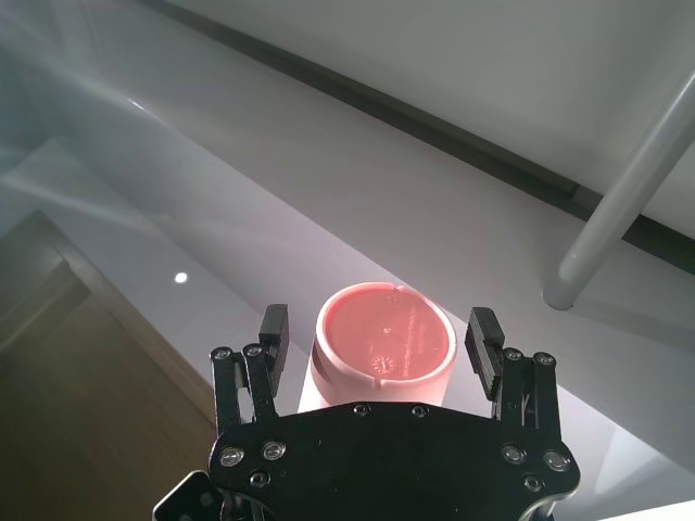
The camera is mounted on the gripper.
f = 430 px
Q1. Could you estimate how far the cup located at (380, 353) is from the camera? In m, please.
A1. The camera is 0.157 meters from the cup located at (380, 353).

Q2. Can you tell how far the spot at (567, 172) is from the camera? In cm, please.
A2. Roughly 81.0 centimeters.

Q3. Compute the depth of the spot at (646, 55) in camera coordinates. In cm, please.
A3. Close to 61.5 centimeters.

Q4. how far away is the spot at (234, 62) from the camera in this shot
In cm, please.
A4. Approximately 118.3 centimeters.

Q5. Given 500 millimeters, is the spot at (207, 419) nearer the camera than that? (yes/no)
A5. no

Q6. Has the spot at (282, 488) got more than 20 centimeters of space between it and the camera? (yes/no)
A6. no

